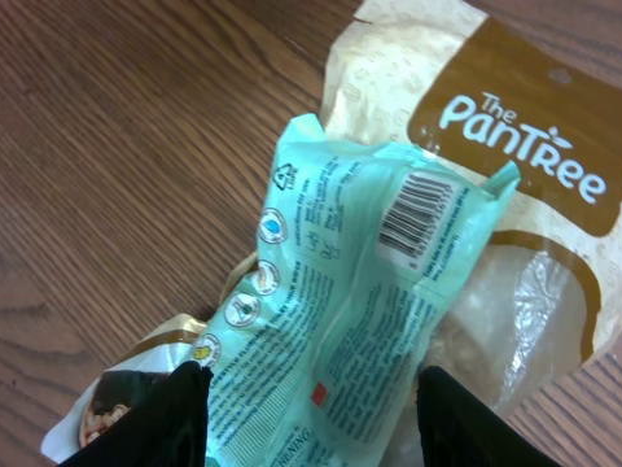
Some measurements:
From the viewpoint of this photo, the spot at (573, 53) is 6 in away.
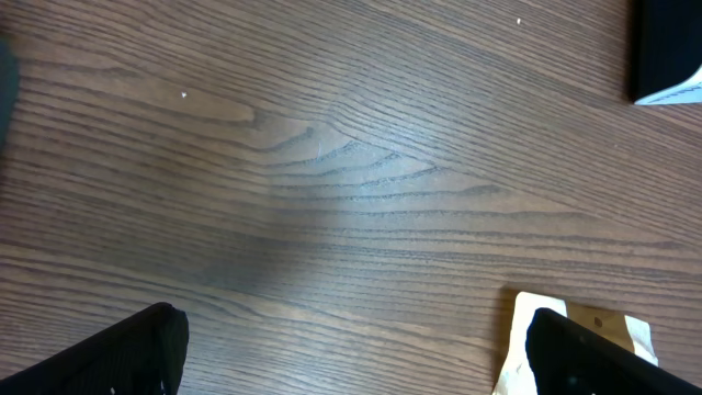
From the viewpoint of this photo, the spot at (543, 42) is 10 in away.
